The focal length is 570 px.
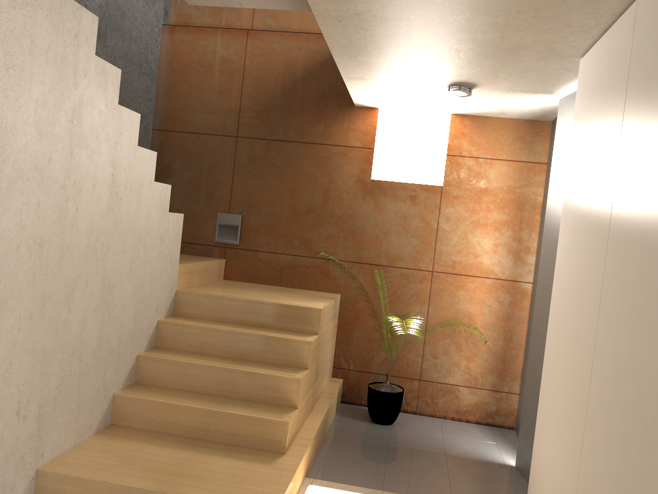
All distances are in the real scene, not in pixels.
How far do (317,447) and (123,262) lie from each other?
170 centimetres

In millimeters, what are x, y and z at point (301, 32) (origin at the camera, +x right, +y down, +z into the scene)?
(-240, -1837, 4884)

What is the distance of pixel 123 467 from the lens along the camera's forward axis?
2.78 metres

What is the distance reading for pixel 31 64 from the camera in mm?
2332

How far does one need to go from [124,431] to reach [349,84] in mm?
2730

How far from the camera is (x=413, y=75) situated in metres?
3.72

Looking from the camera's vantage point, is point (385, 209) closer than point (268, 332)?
No

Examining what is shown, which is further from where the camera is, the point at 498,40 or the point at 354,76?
the point at 354,76

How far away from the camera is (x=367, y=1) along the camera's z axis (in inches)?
103

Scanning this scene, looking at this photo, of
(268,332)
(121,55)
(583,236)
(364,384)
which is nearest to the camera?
(583,236)

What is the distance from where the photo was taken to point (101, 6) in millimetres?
4126

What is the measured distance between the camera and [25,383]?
8.26 ft

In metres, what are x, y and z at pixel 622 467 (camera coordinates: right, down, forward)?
(0.97, 0.73, 1.88)

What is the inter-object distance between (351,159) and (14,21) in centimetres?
298

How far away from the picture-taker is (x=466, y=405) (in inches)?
186

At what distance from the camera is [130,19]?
4.54m

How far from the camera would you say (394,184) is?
4.79 metres

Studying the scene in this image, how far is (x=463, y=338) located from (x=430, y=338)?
27cm

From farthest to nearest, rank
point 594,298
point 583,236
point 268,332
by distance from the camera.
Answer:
point 268,332
point 583,236
point 594,298

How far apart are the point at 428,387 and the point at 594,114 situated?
280 cm

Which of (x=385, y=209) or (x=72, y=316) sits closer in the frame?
(x=72, y=316)

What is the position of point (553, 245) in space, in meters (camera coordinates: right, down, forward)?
(1.44, -0.01, 3.65)

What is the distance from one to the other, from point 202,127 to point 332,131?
116 cm
